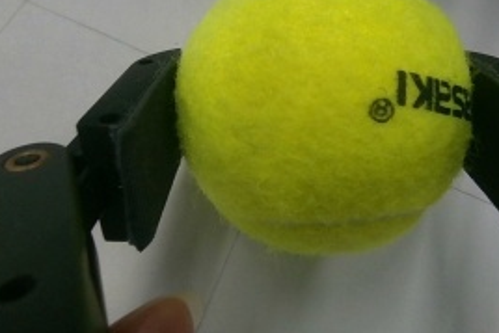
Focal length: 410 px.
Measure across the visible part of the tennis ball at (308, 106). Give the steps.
Actual size ≈ 5.5 cm
Endpoints: (177, 106), (470, 106)
Size in the image = 470 − 177 = 293 px
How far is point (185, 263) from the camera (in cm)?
11.1
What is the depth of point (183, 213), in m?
0.116
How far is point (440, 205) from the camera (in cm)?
13.0
